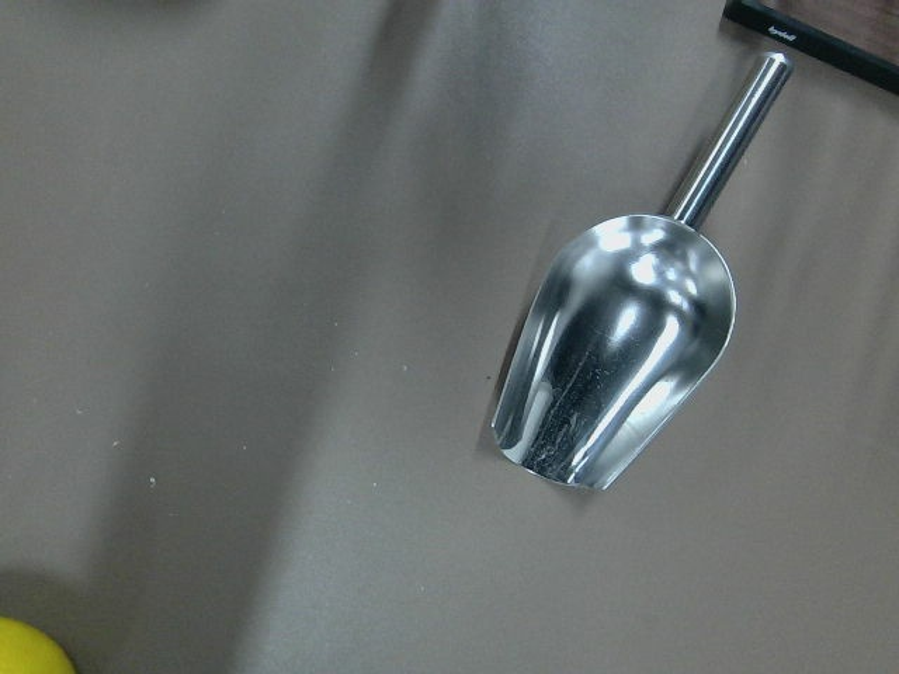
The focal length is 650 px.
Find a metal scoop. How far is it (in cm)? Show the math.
Pixel: (628, 323)
Endpoints: (551, 479), (764, 53)
Apparent size = sqrt((764 - 551)**2 + (479 - 53)**2) = 476 px
Real size ~ 23.8 cm
Distance = focal length * real size / apparent size = 650 * 23.8 / 476 = 32.5 cm
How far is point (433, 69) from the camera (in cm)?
35.3
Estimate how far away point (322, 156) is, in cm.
34.6
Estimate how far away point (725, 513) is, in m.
0.362
